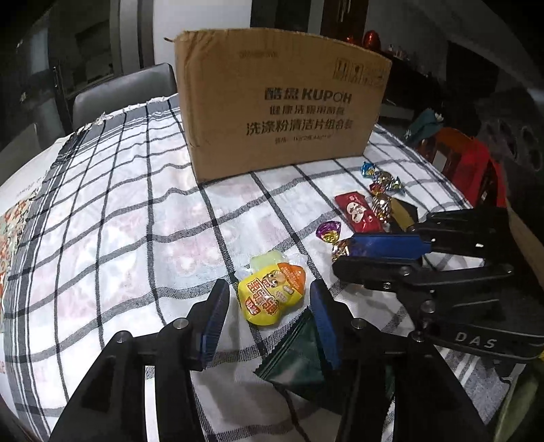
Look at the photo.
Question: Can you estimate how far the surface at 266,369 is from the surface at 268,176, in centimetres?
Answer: Around 18.0cm, point to point.

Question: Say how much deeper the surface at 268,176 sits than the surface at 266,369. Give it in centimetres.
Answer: About 11.7cm.

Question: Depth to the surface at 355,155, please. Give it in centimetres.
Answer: The camera is 26.3cm from the surface at 355,155.

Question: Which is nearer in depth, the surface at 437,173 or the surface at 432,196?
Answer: The surface at 432,196.

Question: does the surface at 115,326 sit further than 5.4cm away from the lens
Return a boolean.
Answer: True

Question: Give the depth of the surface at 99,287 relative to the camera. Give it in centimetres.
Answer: Approximately 12.3cm.

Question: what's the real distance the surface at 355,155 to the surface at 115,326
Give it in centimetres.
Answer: Somewhere around 32.9cm.

